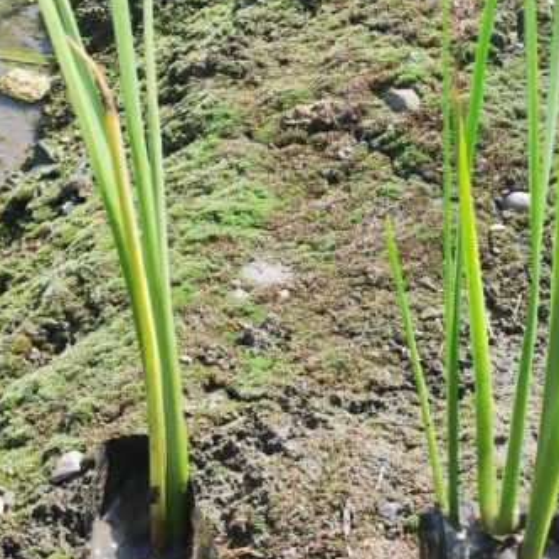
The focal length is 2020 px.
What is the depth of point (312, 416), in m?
1.320
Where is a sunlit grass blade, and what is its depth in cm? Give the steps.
Position in the image: (416, 369)
Edge pixels: (388, 218), (445, 512)
Size in pixels = √((445 − 388)² + (512 − 218)²) = 299 px
Real size ≈ 15.6 cm
Depth = focal length × real size ÷ size in pixels = 2020 × 15.6 ÷ 299 = 105.4 cm
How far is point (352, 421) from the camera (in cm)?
131.6
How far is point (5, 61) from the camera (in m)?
1.937
